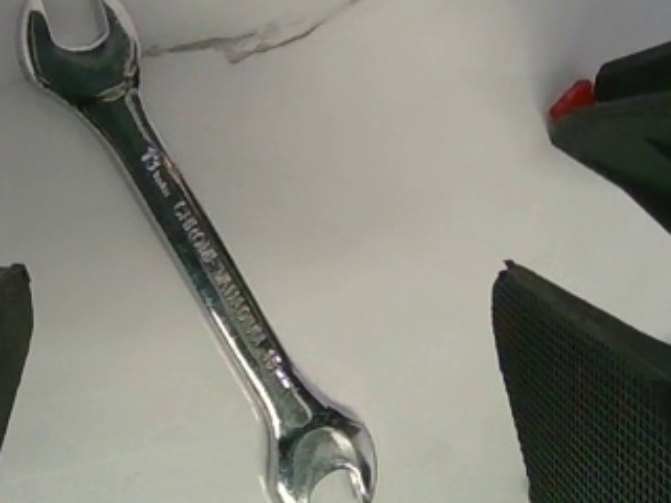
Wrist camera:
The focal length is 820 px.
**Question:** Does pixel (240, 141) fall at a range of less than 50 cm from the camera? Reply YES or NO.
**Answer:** YES

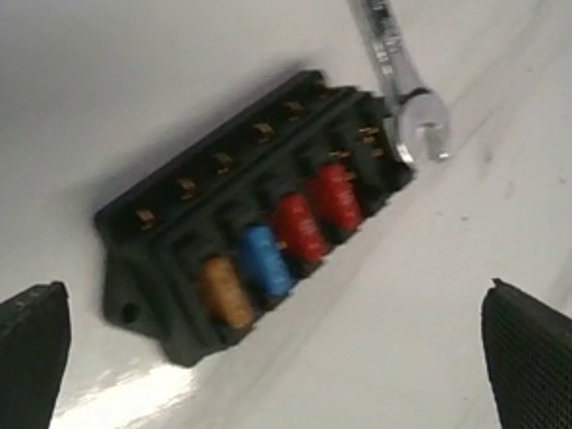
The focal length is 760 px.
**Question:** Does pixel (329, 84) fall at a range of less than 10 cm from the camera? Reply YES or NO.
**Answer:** NO

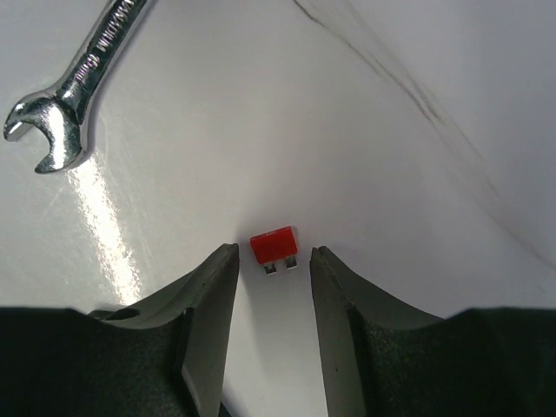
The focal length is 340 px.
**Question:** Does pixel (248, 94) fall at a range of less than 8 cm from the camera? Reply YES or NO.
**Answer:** NO

